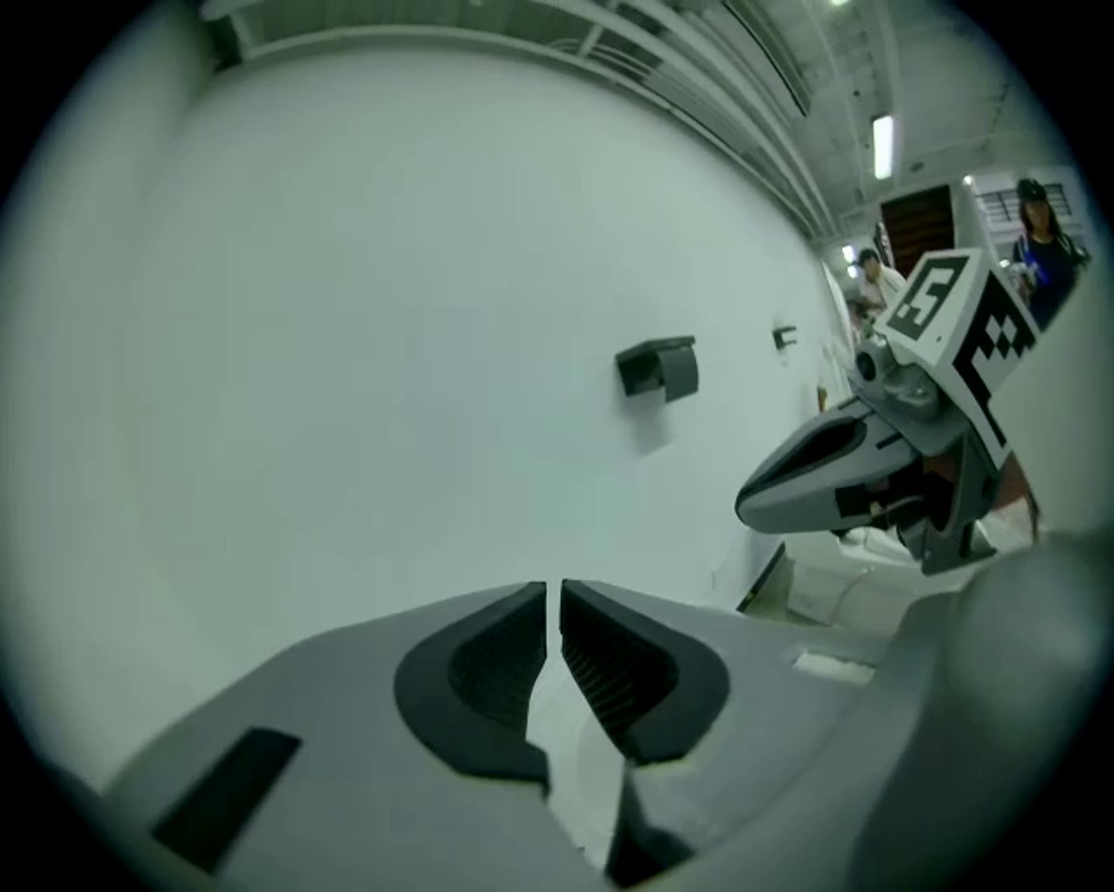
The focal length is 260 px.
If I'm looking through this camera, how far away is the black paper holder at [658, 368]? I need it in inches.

19.3

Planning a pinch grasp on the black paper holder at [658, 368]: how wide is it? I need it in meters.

0.108

